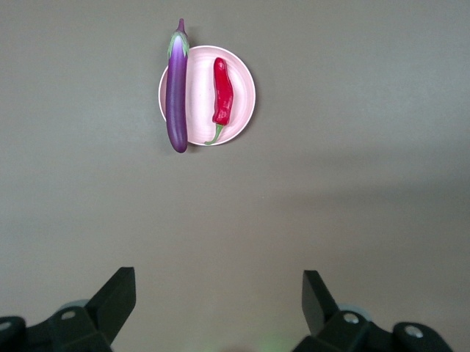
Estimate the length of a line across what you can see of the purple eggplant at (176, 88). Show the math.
Physical span ≈ 23.1 cm
Edge pixels: (176, 149), (178, 26)
Span in the image = √((178 − 176)² + (149 − 26)²) = 123 px
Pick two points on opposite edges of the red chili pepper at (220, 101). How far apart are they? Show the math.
Physical span ≈ 15.1 cm
Edge pixels: (217, 138), (225, 62)
Span in the image = √((225 − 217)² + (138 − 62)²) = 76 px
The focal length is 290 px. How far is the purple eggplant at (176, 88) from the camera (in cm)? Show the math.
Depth = focal length × physical span ÷ span in the image = 290 × 23.1 ÷ 123 = 54.5 cm
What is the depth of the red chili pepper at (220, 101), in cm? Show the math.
Depth = focal length × physical span ÷ span in the image = 290 × 15.1 ÷ 76 = 57.6 cm
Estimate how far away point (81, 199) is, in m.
0.645
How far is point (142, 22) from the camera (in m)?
0.580
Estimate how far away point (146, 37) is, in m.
0.585
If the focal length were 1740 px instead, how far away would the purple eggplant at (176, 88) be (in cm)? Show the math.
Depth = focal length × physical span ÷ span in the image = 1740 × 23.1 ÷ 123 = 326.8 cm
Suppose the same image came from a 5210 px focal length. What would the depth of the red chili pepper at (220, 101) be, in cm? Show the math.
Depth = focal length × physical span ÷ span in the image = 5210 × 15.1 ÷ 76 = 1035.1 cm
